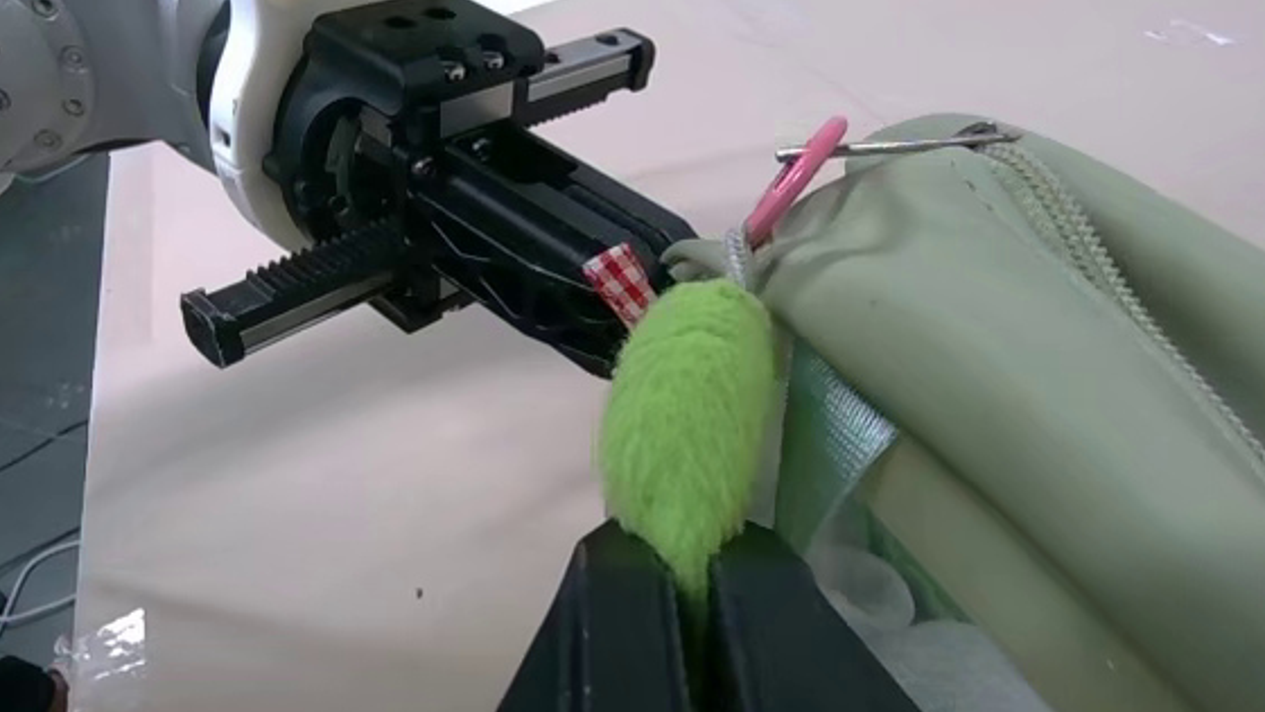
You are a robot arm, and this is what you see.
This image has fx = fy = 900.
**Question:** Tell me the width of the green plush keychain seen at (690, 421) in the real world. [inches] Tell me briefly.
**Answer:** 0.7 in, roughly.

